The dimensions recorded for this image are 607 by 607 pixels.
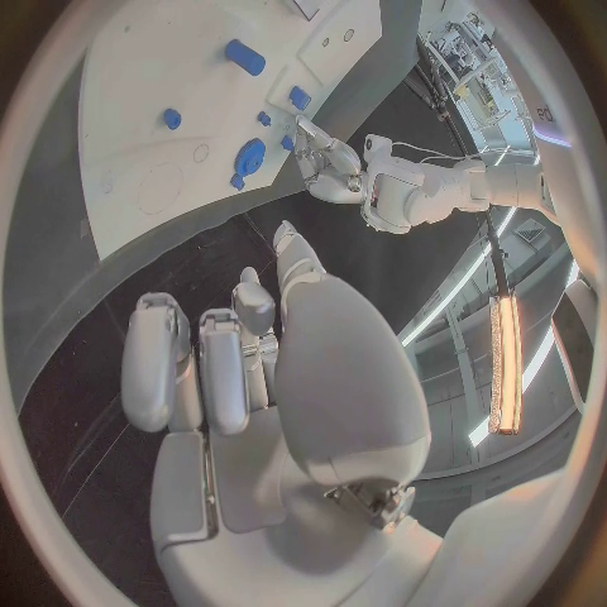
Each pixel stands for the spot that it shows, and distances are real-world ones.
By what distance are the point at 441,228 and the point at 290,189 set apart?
1.097 m

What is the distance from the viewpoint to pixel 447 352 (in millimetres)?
2183

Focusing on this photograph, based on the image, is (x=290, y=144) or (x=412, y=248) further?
(x=412, y=248)

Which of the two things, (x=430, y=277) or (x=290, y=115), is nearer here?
(x=290, y=115)

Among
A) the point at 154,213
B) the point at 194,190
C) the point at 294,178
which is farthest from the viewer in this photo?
the point at 294,178

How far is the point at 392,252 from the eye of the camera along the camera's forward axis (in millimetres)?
1021

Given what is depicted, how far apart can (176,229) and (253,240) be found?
77.4 centimetres

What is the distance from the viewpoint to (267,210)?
1010 millimetres

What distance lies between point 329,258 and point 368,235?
0.931 feet

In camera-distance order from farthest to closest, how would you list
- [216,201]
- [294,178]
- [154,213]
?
[294,178], [216,201], [154,213]

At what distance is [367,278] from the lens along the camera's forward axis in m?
1.098

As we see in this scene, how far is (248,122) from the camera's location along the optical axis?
0.189m

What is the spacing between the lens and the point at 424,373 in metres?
2.387

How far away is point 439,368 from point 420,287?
2.055 meters

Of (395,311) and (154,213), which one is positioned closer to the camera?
(154,213)

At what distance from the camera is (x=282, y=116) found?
0.231 m

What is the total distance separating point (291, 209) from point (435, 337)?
2.932 m

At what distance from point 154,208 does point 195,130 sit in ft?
0.313

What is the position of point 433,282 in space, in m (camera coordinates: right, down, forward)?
(1.009, -0.125, 1.040)

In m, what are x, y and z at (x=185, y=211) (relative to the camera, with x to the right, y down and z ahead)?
(-0.183, -0.119, 0.226)

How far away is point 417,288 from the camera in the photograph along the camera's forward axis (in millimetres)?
1071

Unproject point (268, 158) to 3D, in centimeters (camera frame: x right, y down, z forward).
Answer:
(-6.3, -24.8, 31.3)

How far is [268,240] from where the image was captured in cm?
103.2
